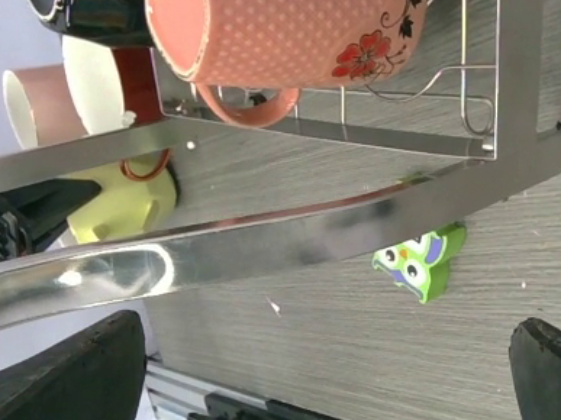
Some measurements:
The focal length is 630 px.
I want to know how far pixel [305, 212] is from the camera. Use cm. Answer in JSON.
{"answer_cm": 21.3}
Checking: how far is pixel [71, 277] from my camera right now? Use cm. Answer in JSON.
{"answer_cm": 20.1}
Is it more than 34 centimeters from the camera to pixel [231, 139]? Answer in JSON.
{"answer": true}
